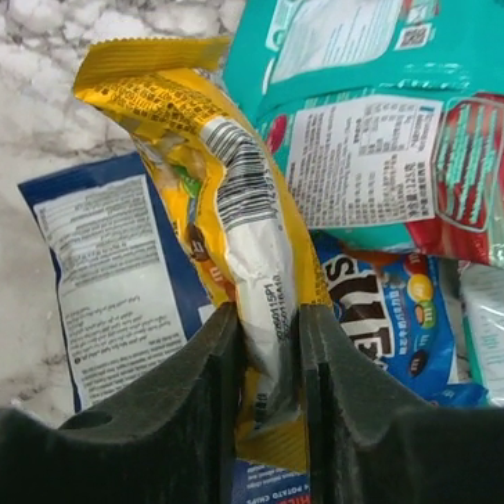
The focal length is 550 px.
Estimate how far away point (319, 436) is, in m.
0.10
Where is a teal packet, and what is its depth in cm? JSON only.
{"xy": [428, 132], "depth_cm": 18.1}
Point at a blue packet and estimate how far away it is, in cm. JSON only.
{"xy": [133, 299], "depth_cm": 23.0}
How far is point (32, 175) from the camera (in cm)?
27.4
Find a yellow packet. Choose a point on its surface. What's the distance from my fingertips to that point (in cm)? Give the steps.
Where the fingertips would meet: at (272, 313), depth ≈ 14.9 cm
Yellow packet: at (234, 216), depth ≈ 14.0 cm
Forward = object depth - fingertip depth = 14.0 - 14.9 = -0.9 cm
Right of the fingertips ≈ -0.9 cm
Down from the fingertips ≈ -2.6 cm
Distance = √(forward² + right² + down²) = √((-0.9)² + (-0.9)² + (-2.6)²) = 2.9 cm
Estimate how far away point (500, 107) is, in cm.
18.3
